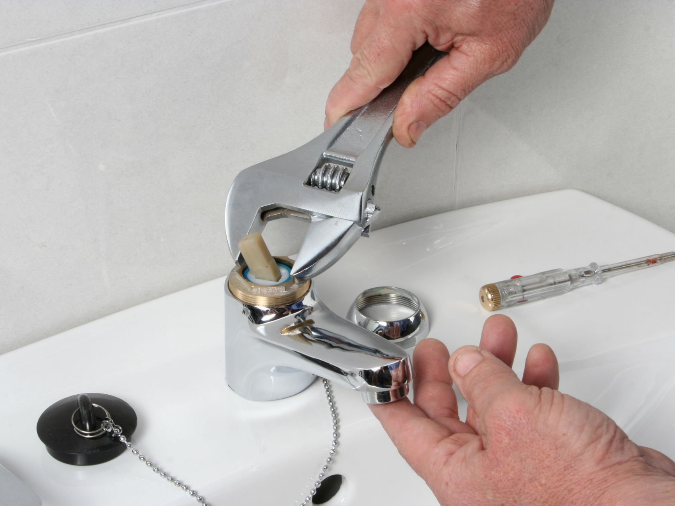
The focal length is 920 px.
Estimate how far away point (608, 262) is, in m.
0.56
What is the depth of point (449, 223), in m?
0.59
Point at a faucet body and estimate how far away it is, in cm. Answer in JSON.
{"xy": [307, 350], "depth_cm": 42.5}
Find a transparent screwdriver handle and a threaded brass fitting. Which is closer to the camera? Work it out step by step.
Transparent screwdriver handle: at (537, 286), depth ≈ 52.4 cm
Threaded brass fitting: at (266, 292), depth ≈ 42.2 cm
Comparison: 42.2 < 52.4
Closer: threaded brass fitting
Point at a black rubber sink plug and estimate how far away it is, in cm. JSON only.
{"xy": [85, 428], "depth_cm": 44.1}
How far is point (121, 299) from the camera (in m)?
0.52
